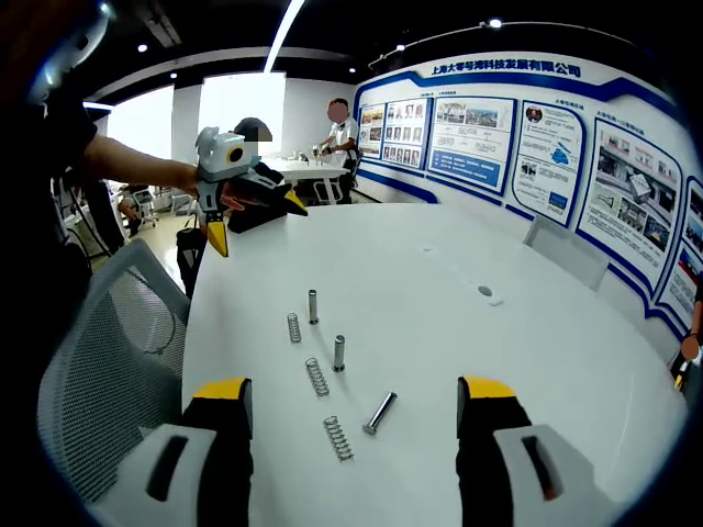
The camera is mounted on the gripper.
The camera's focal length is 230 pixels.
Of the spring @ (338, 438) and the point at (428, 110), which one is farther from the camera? point at (428, 110)
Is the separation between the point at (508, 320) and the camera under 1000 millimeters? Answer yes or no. Yes.
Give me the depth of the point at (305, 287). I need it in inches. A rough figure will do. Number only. 17
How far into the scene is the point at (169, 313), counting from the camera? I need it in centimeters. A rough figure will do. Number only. 31
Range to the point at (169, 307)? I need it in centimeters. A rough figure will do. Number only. 31
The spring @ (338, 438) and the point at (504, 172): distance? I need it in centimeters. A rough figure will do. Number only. 243
